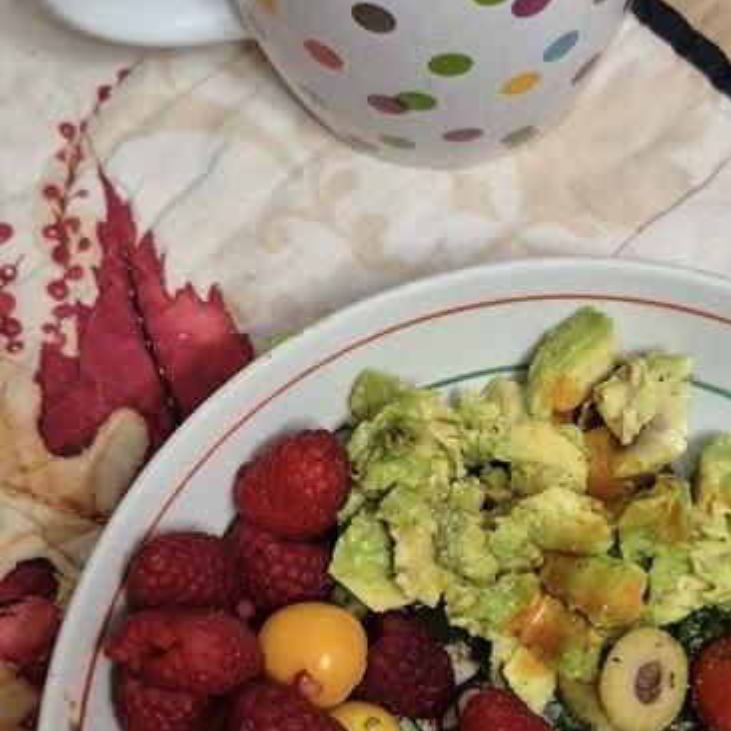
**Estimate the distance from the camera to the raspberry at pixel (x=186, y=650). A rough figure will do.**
Maybe 21 inches.

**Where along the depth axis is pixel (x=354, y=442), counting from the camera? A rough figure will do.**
It's 22 inches away.

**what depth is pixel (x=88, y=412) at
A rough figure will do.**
Somewhere near 24 inches.

